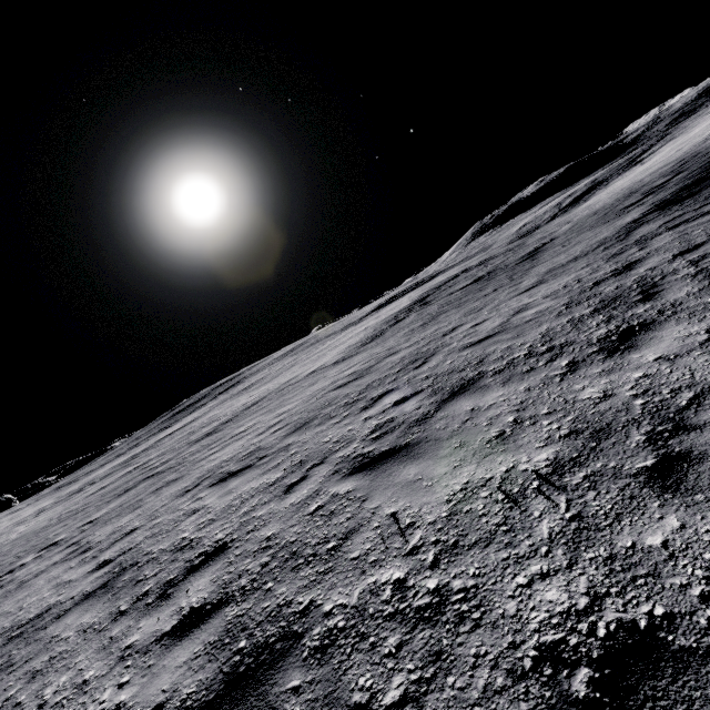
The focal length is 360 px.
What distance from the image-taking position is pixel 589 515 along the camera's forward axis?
2225mm

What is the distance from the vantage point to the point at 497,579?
2123mm

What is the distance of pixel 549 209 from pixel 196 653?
149 ft

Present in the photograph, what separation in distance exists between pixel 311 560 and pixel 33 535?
699 inches

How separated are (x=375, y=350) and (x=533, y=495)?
37.2 feet

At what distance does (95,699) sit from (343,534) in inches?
91.5

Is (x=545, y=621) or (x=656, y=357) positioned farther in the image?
(x=656, y=357)

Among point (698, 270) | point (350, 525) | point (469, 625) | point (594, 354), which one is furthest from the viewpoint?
point (698, 270)

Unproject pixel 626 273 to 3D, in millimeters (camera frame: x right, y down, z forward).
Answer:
(5316, -1598, 6957)

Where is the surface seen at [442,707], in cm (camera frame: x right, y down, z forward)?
(41, 165, 166)

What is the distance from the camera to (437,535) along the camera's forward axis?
2.71 metres

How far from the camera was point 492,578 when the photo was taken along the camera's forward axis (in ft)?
7.04

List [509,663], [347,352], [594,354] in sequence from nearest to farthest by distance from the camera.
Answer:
[509,663]
[594,354]
[347,352]

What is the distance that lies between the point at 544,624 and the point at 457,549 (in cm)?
74

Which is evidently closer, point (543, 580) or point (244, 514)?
point (543, 580)

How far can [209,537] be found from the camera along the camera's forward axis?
15.7 ft

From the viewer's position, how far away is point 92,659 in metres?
3.44

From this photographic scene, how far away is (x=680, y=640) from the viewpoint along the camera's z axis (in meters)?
1.47

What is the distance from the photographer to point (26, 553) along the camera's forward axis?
11.1m

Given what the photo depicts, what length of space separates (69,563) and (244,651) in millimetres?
7143

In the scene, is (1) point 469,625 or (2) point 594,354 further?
(2) point 594,354

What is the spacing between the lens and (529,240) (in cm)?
2220

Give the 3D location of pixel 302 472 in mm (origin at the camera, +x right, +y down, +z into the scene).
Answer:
(-796, 1767, 5359)
